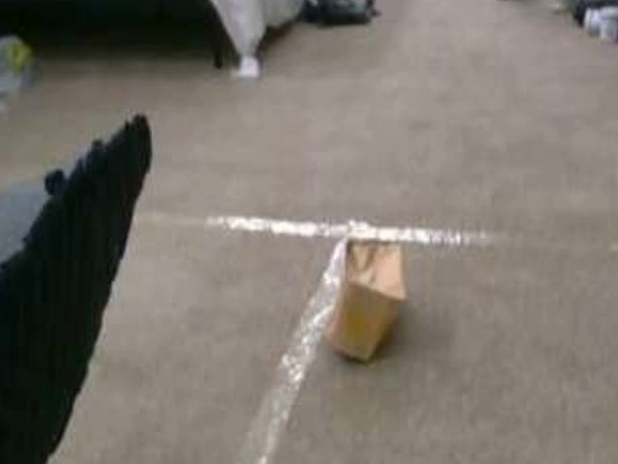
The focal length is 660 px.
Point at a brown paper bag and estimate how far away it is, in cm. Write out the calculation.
Pixel: (367, 299)
Opposite edges: (337, 296), (404, 305)
Size in the image = √((404 - 337)² + (305 - 296)²) = 68 px
True size ≈ 9.3 cm
Depth = focal length · true size / size in the image = 660 · 9.3 / 68 = 90.3 cm
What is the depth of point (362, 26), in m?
2.799
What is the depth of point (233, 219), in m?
1.297
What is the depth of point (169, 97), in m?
2.009
